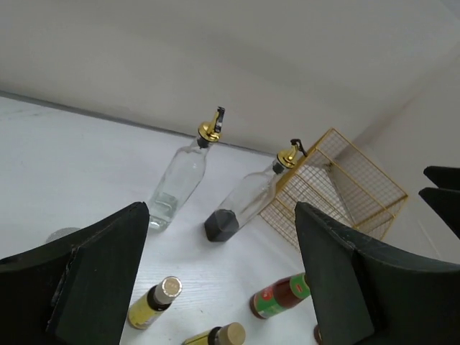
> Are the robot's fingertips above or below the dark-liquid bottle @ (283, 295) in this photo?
Above
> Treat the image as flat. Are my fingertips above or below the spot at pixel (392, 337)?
Above
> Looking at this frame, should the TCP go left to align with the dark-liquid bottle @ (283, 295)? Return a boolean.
False
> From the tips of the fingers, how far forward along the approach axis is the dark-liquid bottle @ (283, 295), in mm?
66
